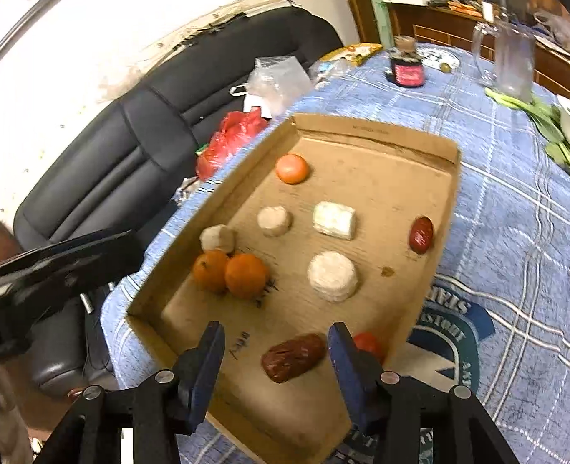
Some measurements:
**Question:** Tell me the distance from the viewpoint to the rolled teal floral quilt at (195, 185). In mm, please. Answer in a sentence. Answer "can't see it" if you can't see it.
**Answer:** can't see it

**Question:** Point to the dark jar, then give the depth in mm. Answer "can't see it" if you can't see it.
**Answer:** (406, 70), 317 millimeters

